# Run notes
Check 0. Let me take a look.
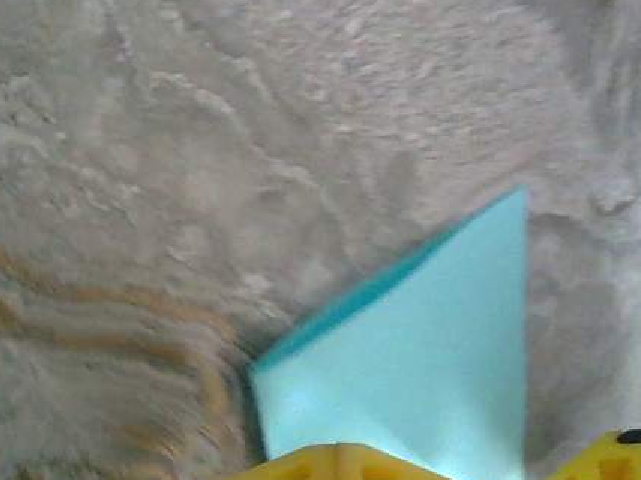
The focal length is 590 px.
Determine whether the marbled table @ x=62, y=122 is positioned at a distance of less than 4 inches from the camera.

yep

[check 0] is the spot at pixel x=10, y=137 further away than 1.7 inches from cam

yep

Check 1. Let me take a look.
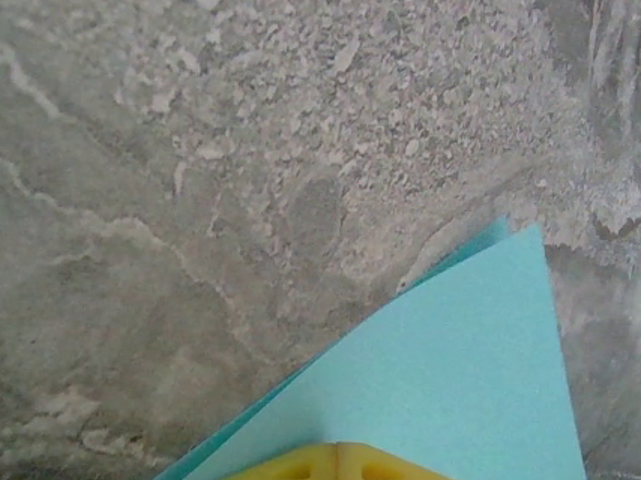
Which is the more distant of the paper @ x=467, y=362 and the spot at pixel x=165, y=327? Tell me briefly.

The paper @ x=467, y=362.

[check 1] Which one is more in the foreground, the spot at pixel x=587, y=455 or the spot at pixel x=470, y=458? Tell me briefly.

It's the spot at pixel x=470, y=458.

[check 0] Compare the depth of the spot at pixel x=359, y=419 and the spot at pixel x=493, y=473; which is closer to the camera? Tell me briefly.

the spot at pixel x=359, y=419

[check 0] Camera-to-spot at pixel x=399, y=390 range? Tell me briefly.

I'd say 5.5 inches.

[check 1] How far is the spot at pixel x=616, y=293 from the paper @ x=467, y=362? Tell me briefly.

I get 3.1 inches.

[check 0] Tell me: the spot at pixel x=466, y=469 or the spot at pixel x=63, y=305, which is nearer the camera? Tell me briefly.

That would be the spot at pixel x=63, y=305.

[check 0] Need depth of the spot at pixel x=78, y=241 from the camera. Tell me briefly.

Looks like 3.1 inches.

